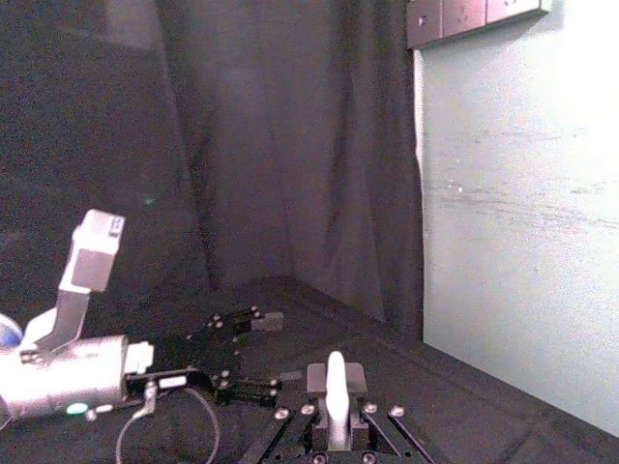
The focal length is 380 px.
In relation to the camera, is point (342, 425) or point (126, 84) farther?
point (126, 84)

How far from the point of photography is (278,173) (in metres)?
0.833

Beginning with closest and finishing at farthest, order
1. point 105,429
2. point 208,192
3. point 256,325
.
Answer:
point 256,325, point 105,429, point 208,192

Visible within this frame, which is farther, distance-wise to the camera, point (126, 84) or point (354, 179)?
point (354, 179)

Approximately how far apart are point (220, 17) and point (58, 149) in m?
0.377

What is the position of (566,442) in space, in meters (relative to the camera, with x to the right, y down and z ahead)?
(0.250, 0.204, 0.367)

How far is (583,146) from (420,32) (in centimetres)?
38.2

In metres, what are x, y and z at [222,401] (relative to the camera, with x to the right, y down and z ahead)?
(-0.076, 0.150, 0.335)

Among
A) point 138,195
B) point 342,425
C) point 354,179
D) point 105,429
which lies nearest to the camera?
point 342,425

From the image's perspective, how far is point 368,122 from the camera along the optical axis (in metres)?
0.839

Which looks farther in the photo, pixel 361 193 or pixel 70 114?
pixel 361 193

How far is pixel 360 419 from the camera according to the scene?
132 mm

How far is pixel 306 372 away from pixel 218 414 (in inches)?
4.98

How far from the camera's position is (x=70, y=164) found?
667 millimetres

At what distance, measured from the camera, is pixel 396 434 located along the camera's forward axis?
0.120 m

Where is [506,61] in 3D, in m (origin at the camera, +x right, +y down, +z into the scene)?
(0.355, -0.309, 0.680)

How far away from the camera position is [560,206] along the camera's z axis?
2.144 feet

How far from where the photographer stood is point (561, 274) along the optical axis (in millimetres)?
673

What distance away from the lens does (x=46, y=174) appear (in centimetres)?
65.6

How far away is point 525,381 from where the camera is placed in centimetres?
77.1

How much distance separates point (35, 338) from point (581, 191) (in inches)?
29.71

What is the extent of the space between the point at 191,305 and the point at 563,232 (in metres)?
0.706

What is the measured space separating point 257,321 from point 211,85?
52.1 centimetres
